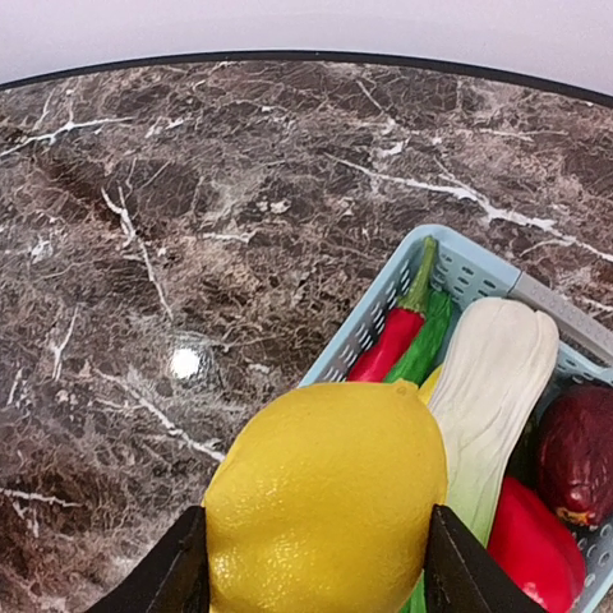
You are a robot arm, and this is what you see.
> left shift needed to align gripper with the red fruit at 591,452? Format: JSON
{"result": false}
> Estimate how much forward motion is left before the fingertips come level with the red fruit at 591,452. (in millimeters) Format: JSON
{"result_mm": 82}
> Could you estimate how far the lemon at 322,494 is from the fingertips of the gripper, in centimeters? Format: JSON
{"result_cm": 1.7}
